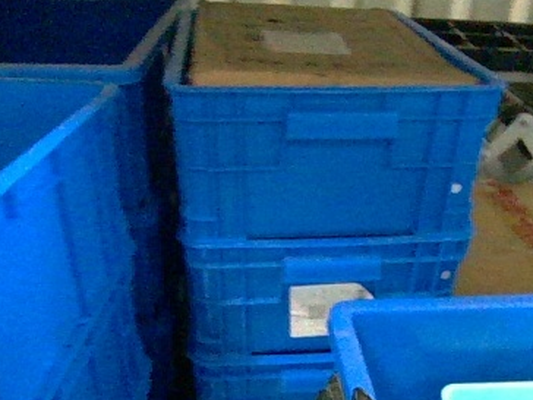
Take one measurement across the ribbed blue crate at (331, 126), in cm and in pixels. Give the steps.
Actual span ≈ 29.9 cm
Edge pixels: (174, 126), (486, 126)
Span in the image = 486 − 174 = 312 px
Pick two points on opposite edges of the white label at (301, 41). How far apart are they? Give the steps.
Actual span ≈ 9.9 cm
Edge pixels: (262, 40), (345, 44)
Span in the image = √((345 − 262)² + (44 − 40)²) = 83 px
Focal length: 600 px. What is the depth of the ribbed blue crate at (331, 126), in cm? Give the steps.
Depth = focal length × actual span ÷ span in the image = 600 × 29.9 ÷ 312 = 57.5 cm
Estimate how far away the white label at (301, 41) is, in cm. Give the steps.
Depth = focal length × actual span ÷ span in the image = 600 × 9.9 ÷ 83 = 71.6 cm
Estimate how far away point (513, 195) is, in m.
1.028
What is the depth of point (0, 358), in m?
0.351
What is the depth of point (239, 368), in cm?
69.1
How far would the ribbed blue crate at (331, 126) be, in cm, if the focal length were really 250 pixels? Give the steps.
Depth = focal length × actual span ÷ span in the image = 250 × 29.9 ÷ 312 = 24.0 cm
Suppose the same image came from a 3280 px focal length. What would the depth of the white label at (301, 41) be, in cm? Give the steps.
Depth = focal length × actual span ÷ span in the image = 3280 × 9.9 ÷ 83 = 391.2 cm
